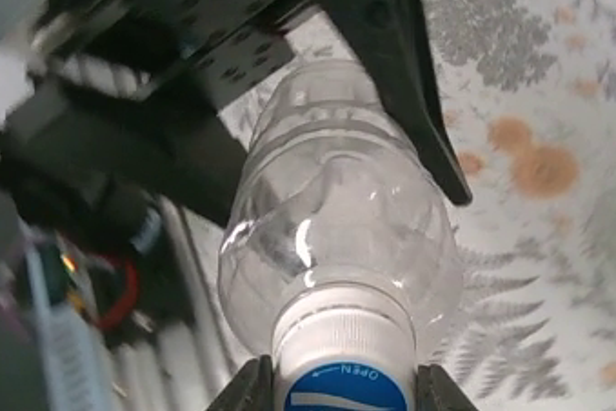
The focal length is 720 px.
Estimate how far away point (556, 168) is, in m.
0.503
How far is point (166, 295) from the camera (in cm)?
52.7
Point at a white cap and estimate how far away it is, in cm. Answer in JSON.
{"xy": [344, 337], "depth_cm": 14.0}
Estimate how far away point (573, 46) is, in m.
0.547
